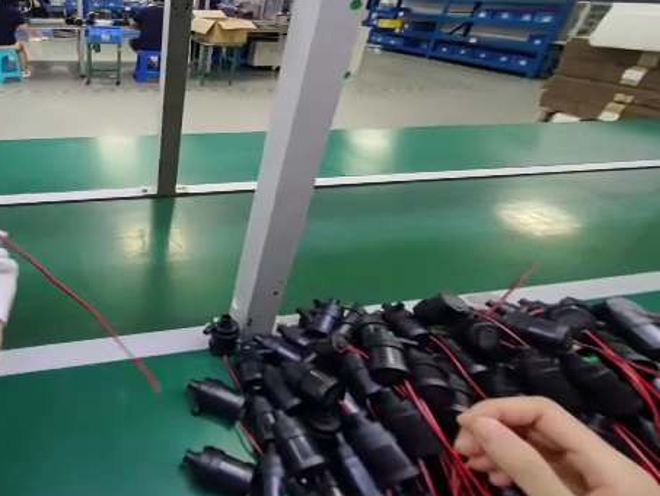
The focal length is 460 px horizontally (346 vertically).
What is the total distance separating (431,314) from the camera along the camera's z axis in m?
0.62

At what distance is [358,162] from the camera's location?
276.21 inches

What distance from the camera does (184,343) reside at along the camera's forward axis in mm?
555

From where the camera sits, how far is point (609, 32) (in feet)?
9.59

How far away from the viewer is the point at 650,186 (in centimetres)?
183.4

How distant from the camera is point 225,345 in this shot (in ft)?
1.97

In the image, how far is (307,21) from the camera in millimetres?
335

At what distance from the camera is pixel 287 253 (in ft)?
1.73
